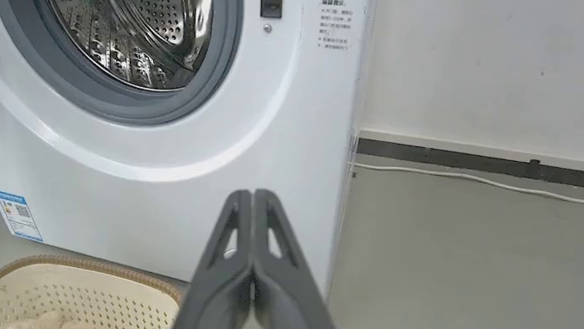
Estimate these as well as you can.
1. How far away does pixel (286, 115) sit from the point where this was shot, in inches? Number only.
18.7
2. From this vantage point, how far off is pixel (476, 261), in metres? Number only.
0.820
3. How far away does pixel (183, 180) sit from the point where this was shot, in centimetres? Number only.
56.6
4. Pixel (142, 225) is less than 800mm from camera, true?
Yes
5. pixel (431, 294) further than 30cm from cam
Yes
